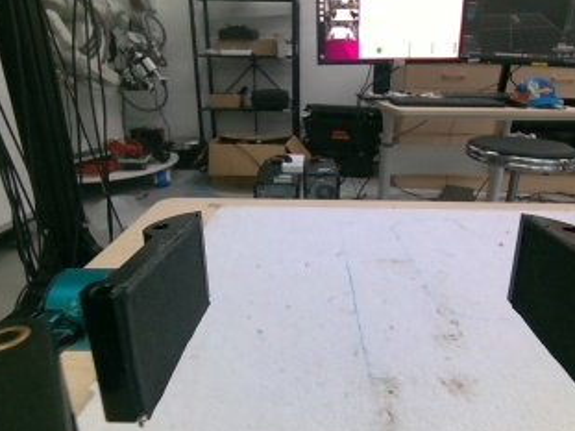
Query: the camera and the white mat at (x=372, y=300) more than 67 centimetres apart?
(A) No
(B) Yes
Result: (A)
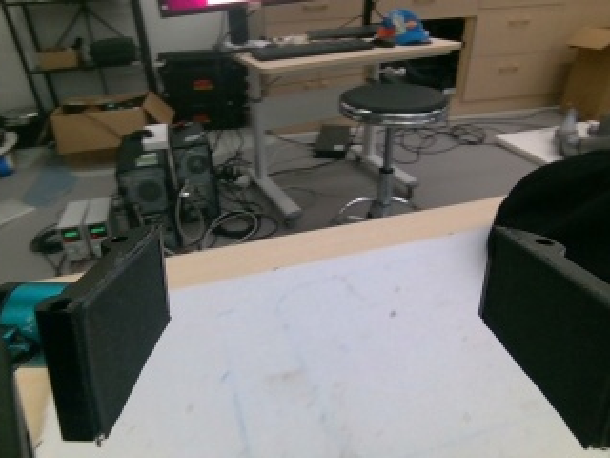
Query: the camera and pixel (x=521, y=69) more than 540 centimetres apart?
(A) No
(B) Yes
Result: (A)
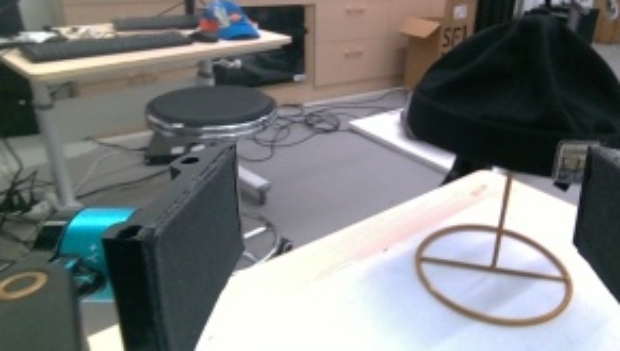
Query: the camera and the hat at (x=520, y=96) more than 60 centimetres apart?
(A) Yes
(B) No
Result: (B)
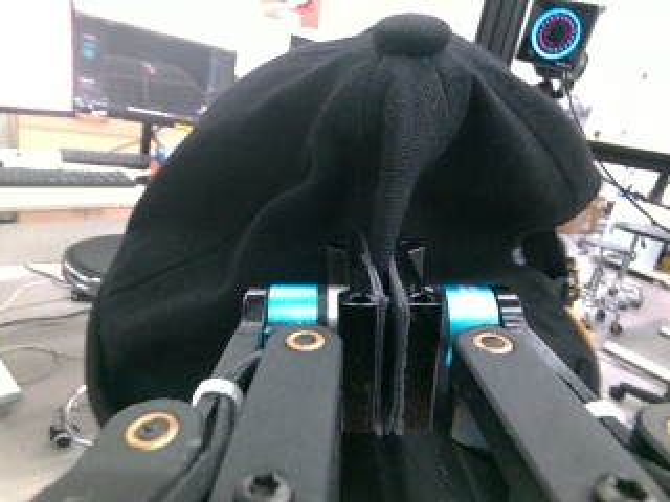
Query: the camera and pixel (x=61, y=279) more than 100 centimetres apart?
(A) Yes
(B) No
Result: (A)
